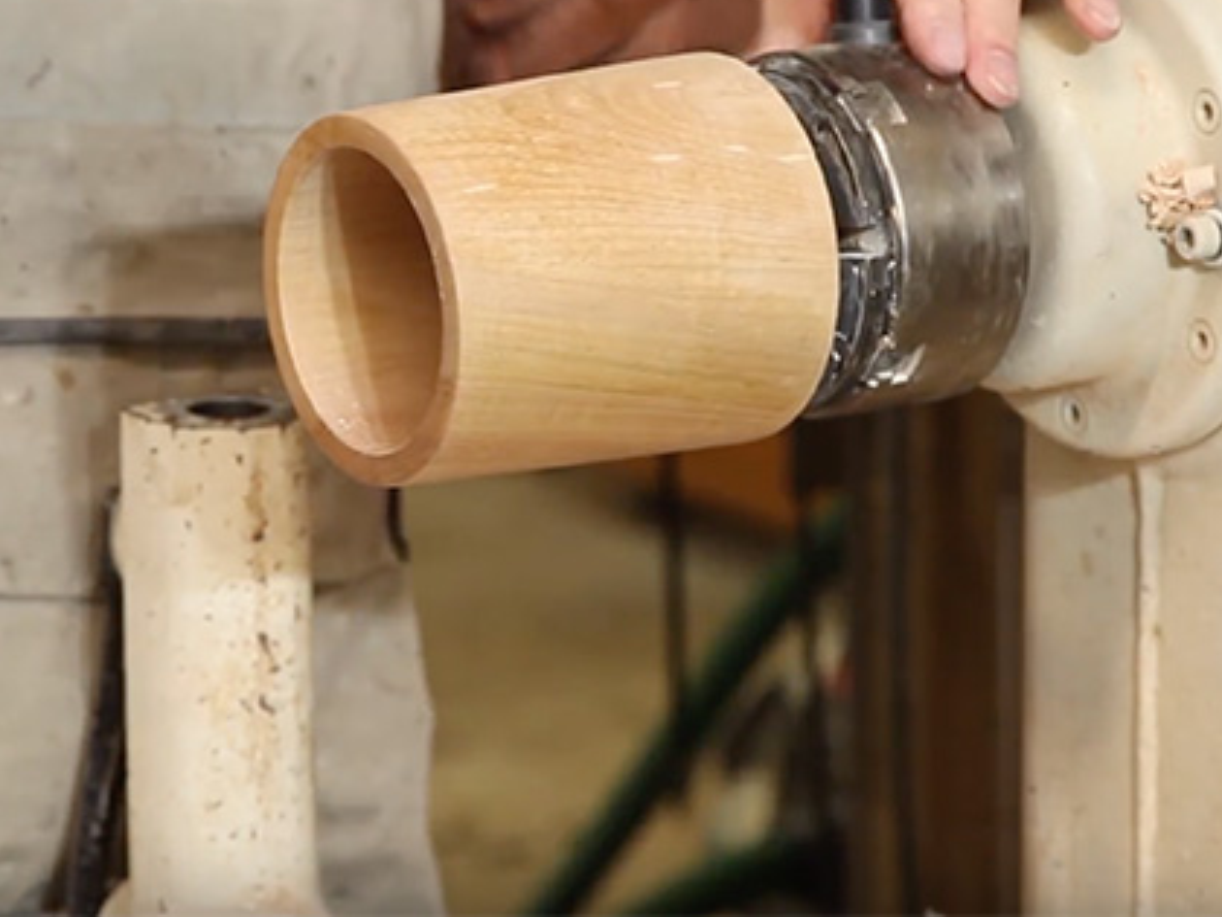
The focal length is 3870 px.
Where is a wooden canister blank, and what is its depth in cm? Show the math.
Position in the image: (551, 269)
Edges: (272, 315), (830, 228)
Apparent span = √((830 - 272)² + (315 - 228)²) = 565 px
Real span ≈ 17.0 cm
Depth = focal length × real span / apparent span = 3870 × 17.0 / 565 = 116.4 cm
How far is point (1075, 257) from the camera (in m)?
1.253
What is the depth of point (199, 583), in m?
1.270
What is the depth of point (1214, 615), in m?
1.304
